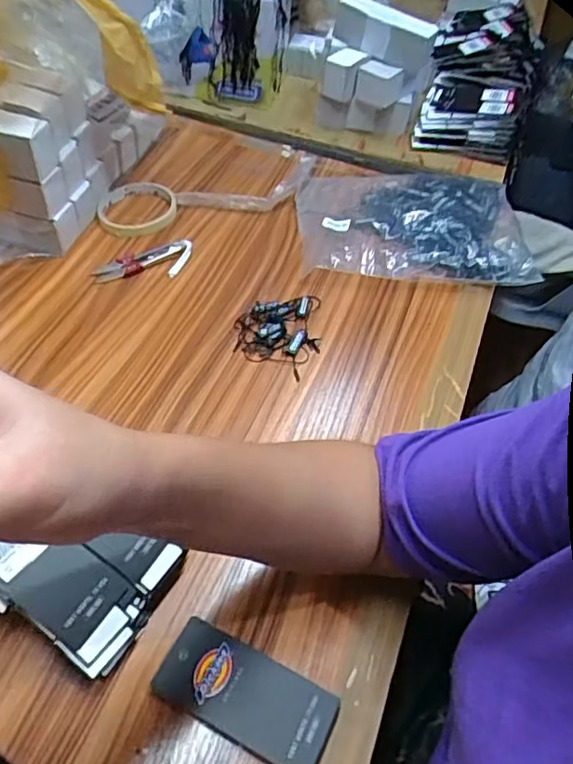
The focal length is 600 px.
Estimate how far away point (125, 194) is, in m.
0.661
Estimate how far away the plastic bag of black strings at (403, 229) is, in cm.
67.9
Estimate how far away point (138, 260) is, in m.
0.611
